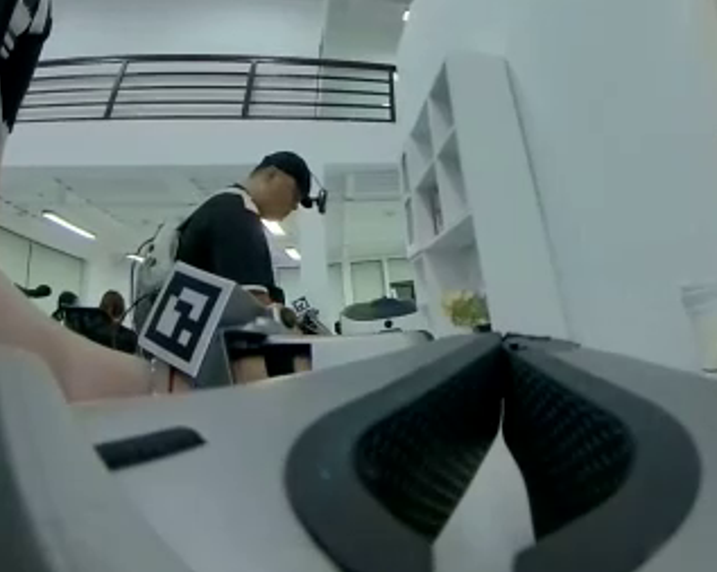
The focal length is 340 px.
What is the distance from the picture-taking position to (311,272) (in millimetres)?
3162

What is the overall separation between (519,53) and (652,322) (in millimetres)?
1039

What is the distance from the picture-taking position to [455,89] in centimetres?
103.1

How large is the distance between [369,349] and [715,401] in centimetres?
18.3

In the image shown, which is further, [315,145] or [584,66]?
[315,145]

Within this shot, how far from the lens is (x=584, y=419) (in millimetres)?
70

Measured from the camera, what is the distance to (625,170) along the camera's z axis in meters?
0.599

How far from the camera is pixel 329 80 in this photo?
351.8 centimetres

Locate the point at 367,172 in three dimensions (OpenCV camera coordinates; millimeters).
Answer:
(50, -1131, 3472)

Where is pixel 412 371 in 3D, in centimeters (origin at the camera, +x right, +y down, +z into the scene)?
(1.3, 2.3, 9.3)

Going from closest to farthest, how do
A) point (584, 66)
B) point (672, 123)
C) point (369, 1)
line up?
point (672, 123) → point (584, 66) → point (369, 1)

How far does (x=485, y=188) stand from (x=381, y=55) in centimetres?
397.9

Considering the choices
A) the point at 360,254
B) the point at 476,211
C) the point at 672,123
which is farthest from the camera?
the point at 360,254

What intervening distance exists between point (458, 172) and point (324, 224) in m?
2.059

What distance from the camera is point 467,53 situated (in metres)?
1.048

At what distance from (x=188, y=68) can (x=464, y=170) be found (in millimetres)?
3927

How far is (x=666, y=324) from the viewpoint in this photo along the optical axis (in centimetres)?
57.5

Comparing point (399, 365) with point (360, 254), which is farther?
point (360, 254)

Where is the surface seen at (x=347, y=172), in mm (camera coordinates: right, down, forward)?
(-155, -1106, 3437)

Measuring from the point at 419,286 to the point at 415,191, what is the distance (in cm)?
50.5

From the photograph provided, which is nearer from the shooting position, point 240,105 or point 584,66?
point 584,66

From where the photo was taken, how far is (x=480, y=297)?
1073 millimetres

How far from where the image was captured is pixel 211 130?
128.47 inches
